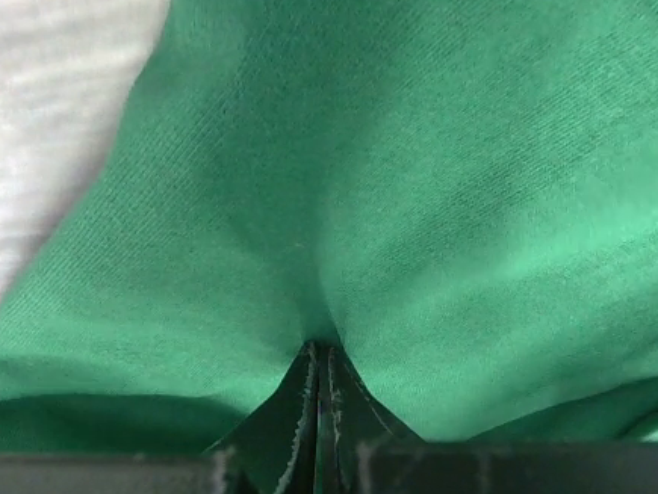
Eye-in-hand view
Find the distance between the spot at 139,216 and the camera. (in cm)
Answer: 10.9 cm
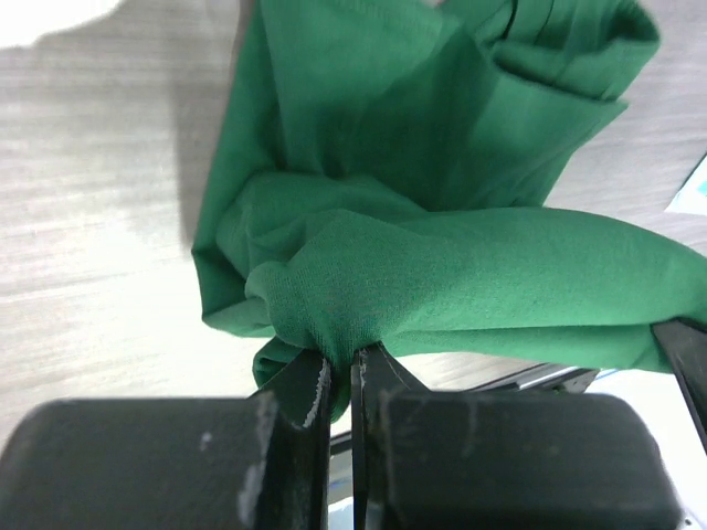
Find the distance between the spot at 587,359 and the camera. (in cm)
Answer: 22.5 cm
